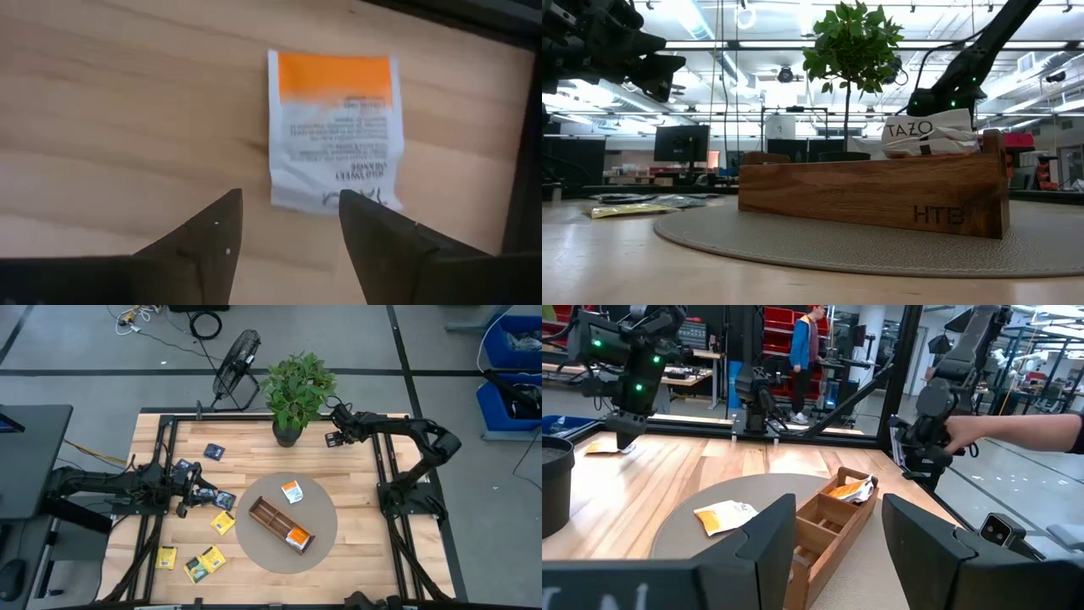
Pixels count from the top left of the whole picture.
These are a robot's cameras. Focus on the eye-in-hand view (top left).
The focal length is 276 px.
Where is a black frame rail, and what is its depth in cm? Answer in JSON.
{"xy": [527, 127], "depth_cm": 14.8}
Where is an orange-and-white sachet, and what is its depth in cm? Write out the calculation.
Position in the image: (333, 127)
Edges: (335, 56), (335, 213)
Size in pixels = 213 - 56 = 157 px
True size ~ 7.7 cm
Depth = focal length * true size / size in pixels = 276 * 7.7 / 157 = 13.5 cm
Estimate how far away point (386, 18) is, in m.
0.138
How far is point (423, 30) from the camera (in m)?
0.141
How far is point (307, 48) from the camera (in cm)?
13.2
